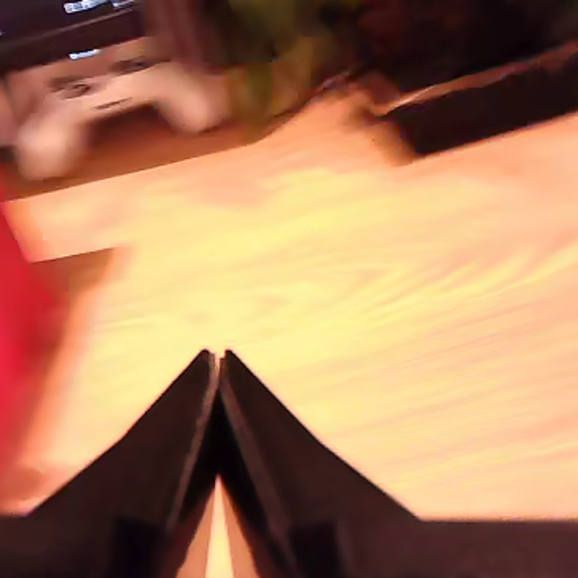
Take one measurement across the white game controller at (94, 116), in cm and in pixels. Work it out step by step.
Physical size: about 15.3 cm
Opposite edges: (16, 141), (199, 83)
Size in the image = sqrt((199 - 16)^2 + (141 - 83)^2) = 192 px
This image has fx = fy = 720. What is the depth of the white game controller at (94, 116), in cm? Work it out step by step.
Depth = focal length * physical size / size in the image = 720 * 15.3 / 192 = 57.4 cm
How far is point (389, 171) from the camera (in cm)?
43.9
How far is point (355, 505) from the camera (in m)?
0.080
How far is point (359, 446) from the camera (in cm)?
28.0
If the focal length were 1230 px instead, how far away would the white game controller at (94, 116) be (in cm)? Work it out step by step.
Depth = focal length * physical size / size in the image = 1230 * 15.3 / 192 = 98.0 cm
